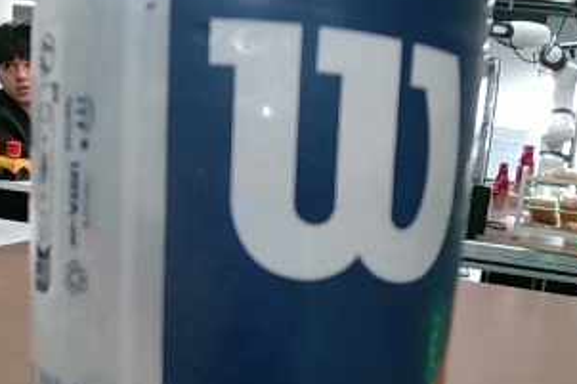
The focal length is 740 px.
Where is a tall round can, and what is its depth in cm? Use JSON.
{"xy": [258, 31], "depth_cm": 7.6}
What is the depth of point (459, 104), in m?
0.089
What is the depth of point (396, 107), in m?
0.082
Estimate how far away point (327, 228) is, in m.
0.081
